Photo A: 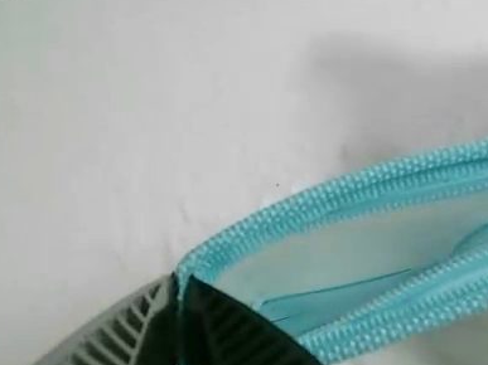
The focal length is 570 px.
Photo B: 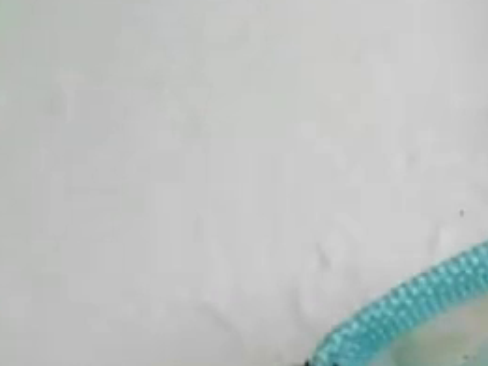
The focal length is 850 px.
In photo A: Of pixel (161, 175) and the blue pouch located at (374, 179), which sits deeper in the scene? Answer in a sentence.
I'd go with pixel (161, 175).

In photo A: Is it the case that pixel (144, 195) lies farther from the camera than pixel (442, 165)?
Yes

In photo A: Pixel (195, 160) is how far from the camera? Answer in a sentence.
It's roughly 39.7 centimeters from the lens.

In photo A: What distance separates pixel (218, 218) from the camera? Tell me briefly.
37.0 centimeters.

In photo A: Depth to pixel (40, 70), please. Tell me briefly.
Depth: 47.7 centimeters.

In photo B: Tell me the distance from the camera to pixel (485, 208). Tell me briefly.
About 29.9 centimeters from the camera.

